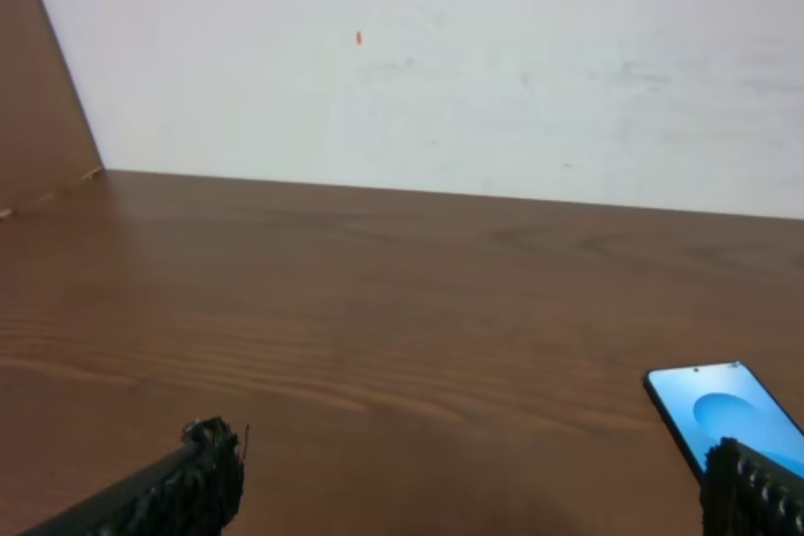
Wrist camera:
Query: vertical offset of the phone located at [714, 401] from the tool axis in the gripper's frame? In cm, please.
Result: Down: 14.0 centimetres
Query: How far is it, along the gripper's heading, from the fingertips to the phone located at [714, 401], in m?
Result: About 0.197 metres
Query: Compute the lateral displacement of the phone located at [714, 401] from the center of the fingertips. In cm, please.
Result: Right: 15.5 centimetres
